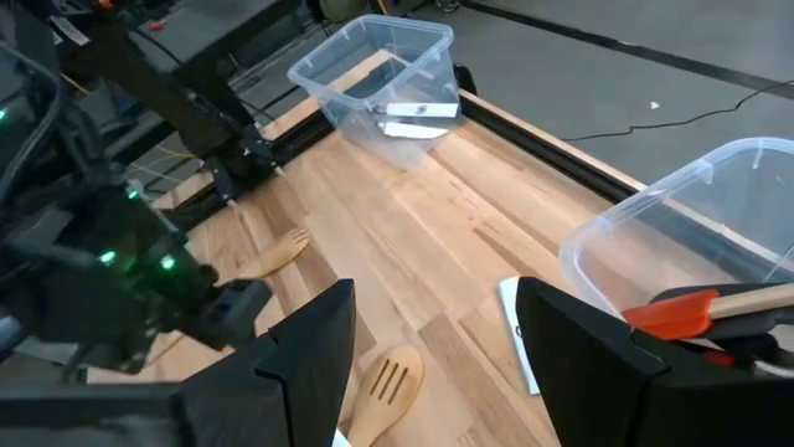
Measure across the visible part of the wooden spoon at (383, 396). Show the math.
Real size ≈ 5.9 cm
Edge pixels: (364, 377), (402, 415)
Apparent size = √((402 − 364)² + (415 − 377)²) = 54 px
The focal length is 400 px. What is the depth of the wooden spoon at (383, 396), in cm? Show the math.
Depth = focal length × real size / apparent size = 400 × 5.9 / 54 = 43.7 cm
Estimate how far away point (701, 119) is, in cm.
152.2
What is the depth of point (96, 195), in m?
0.279
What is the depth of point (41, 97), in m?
0.273
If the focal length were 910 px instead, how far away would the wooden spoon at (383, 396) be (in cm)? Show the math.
Depth = focal length × real size / apparent size = 910 × 5.9 / 54 = 99.4 cm
